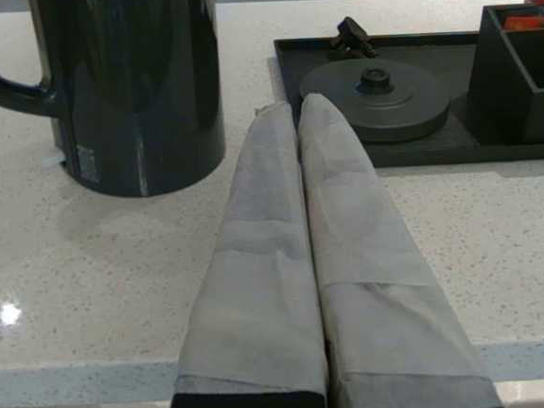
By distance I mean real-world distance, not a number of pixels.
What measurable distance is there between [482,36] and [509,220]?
20.7cm

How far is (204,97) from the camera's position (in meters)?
0.48

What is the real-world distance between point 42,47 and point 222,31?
14.64 inches

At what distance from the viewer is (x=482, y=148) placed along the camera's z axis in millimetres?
529

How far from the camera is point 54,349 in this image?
379 mm

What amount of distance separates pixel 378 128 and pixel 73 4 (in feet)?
0.92

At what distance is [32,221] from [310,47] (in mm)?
387

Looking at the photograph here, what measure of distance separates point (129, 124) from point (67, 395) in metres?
0.19

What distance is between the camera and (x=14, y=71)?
0.69 metres

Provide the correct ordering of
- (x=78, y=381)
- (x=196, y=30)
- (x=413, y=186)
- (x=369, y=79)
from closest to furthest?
(x=78, y=381), (x=196, y=30), (x=413, y=186), (x=369, y=79)

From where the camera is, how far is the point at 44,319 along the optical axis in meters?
0.40

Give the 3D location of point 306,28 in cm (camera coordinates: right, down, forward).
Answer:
(4.4, -22.3, 77.8)

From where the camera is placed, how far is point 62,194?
0.50 meters

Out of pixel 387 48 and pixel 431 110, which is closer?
pixel 431 110

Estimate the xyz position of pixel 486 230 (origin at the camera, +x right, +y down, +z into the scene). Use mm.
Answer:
(159, 19, 470)

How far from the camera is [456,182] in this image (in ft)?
1.70

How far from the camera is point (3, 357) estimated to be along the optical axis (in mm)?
375

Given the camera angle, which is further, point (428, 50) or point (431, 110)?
point (428, 50)

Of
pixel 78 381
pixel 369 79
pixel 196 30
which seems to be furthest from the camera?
pixel 369 79

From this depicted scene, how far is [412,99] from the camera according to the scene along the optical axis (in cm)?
58.7

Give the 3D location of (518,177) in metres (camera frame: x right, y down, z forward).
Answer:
(0.205, -0.023, 0.523)

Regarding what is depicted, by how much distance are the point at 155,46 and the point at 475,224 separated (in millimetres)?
270

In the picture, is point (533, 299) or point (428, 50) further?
point (428, 50)
